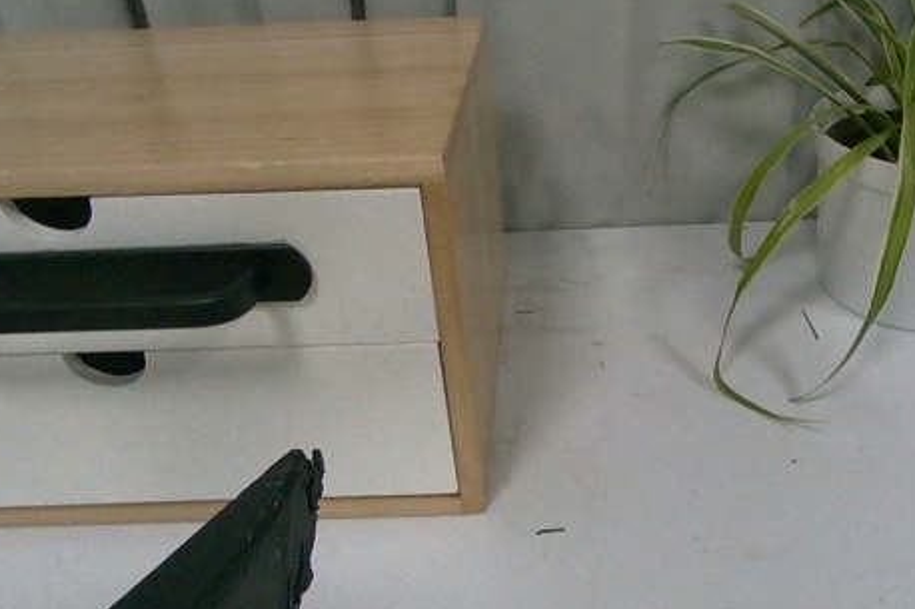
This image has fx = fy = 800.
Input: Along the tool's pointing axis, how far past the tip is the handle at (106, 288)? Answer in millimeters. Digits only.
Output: 206
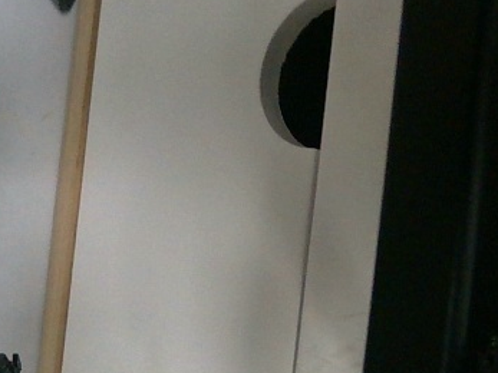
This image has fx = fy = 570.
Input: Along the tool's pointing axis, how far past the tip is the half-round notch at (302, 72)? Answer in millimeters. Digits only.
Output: 78
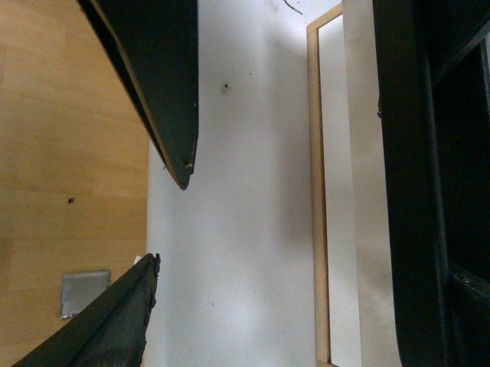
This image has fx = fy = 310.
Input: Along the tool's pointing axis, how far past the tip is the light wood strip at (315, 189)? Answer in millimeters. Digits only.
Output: 189
